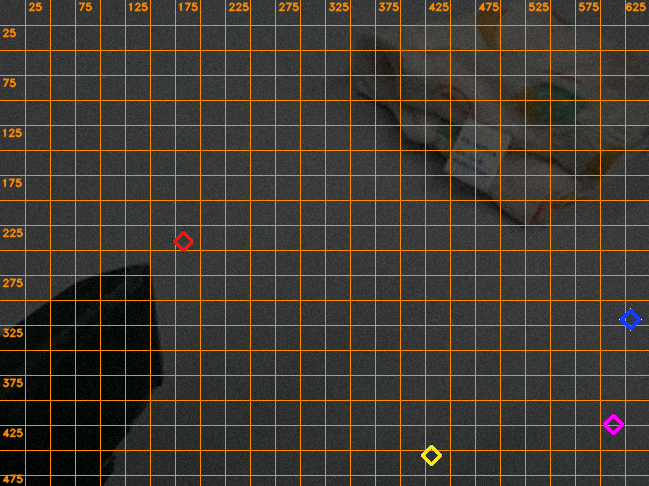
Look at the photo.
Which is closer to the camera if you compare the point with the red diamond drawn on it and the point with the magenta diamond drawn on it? the point with the magenta diamond drawn on it
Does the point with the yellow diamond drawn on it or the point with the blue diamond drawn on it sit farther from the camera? the point with the blue diamond drawn on it
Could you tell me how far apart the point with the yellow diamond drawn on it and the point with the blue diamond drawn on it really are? 9.2 cm
